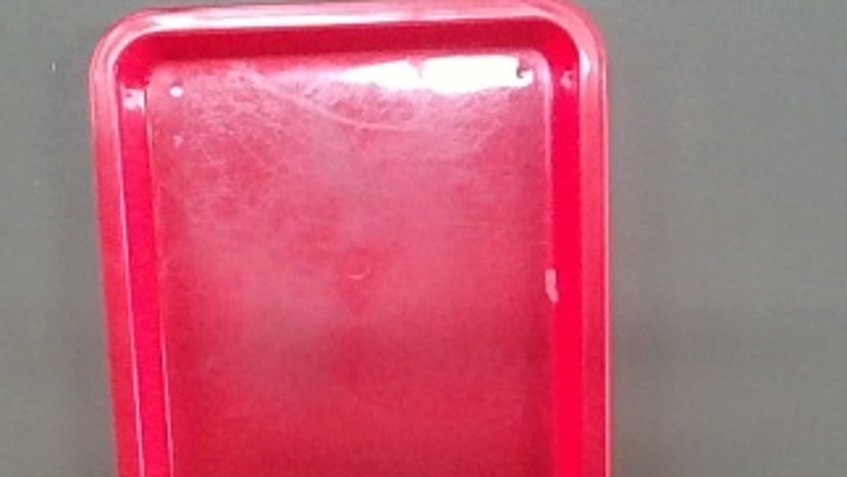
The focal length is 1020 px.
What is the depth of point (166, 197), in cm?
55.7
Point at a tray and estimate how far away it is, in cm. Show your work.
Location: (355, 192)
Edges: (110, 316), (608, 302)
Span in pixels = √((608 - 110)² + (316 - 302)²) = 498 px
Real span ≈ 26.4 cm
Distance from the camera = focal length × real span / span in pixels = 1020 × 26.4 / 498 = 54.1 cm
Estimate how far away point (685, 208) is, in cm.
55.6
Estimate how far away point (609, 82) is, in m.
0.547
